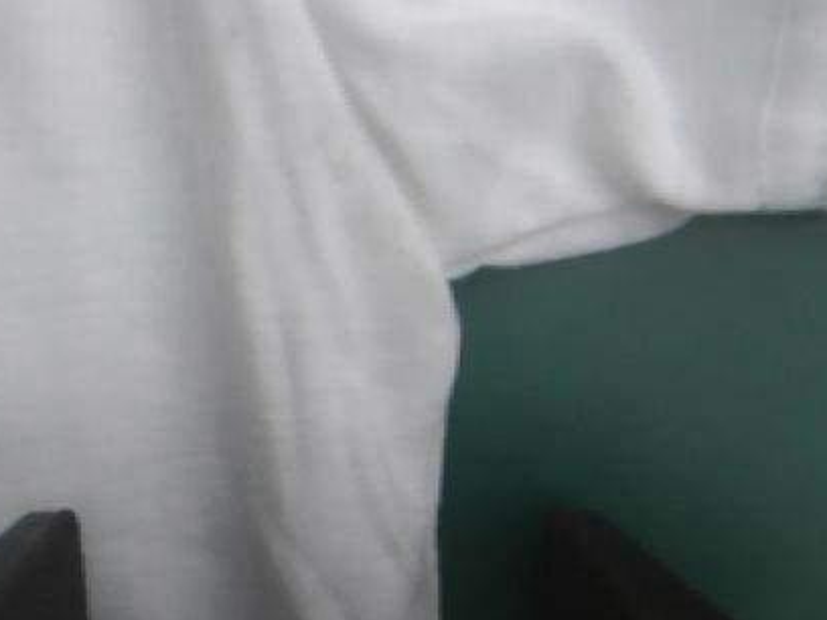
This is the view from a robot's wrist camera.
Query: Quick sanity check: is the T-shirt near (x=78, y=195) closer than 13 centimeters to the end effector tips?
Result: Yes.
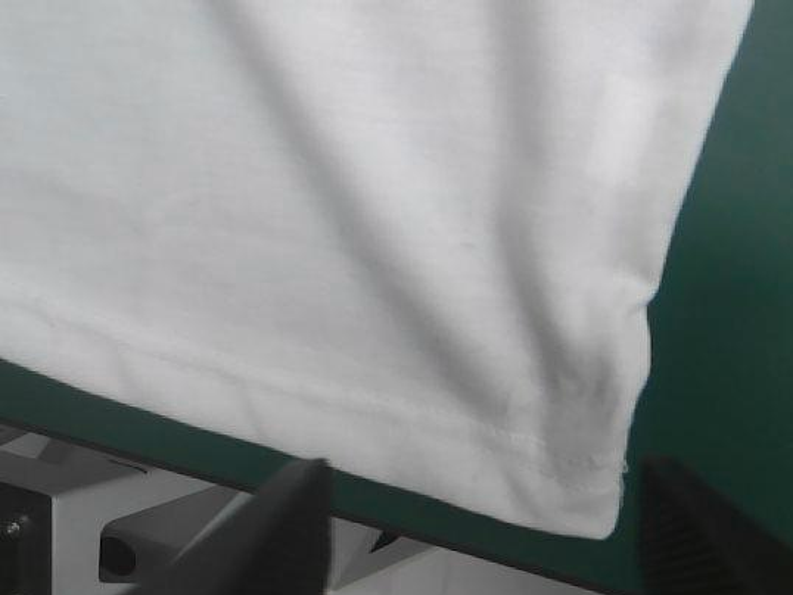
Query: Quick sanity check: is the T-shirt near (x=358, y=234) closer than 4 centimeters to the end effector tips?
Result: No.
